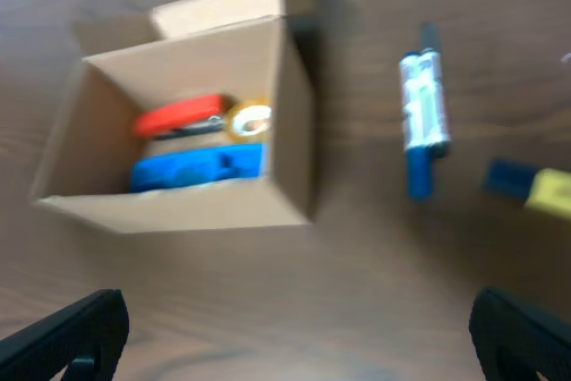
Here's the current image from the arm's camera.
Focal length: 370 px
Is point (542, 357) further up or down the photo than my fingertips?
Down
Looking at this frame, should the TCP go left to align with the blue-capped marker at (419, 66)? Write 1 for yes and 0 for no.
0
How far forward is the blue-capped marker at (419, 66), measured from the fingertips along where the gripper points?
26.1 centimeters
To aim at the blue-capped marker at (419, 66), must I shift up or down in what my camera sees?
Up
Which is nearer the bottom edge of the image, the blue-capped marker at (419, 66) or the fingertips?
The fingertips
